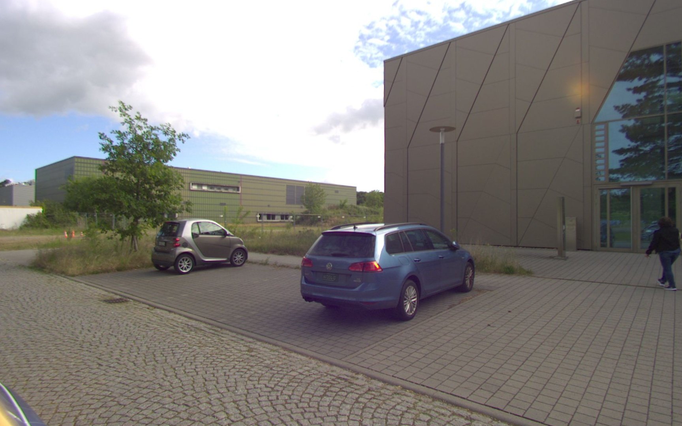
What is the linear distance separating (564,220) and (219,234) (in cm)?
1131

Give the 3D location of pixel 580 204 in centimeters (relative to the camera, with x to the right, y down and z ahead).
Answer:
(948, -31, 1595)

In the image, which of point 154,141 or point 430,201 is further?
point 430,201

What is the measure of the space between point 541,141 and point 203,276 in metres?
14.5

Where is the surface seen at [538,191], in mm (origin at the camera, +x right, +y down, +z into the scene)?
(8345, -884, 16940)

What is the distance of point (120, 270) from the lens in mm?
11947

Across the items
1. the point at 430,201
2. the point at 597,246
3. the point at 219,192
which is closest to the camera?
the point at 597,246

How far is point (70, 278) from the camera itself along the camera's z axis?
10.8 meters

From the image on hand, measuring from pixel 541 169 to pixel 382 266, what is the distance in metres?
13.9

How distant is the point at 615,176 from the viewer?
15.2 metres

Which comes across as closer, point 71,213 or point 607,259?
point 607,259

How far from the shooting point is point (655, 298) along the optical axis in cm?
744

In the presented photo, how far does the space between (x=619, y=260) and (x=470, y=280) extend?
7.63 metres

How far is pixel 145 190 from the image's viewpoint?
46.7 feet

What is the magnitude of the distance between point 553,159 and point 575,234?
315 cm

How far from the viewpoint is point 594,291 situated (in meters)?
8.08

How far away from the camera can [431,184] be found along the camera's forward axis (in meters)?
20.1

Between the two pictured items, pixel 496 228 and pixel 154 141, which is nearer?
pixel 154 141

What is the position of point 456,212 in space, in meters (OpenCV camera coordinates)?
(5.55, -0.01, 19.18)

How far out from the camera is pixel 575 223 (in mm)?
15402

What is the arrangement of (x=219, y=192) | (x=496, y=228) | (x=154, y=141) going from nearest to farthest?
(x=154, y=141) → (x=496, y=228) → (x=219, y=192)

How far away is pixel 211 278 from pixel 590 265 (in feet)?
35.9

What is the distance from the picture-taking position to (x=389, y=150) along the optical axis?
2173cm
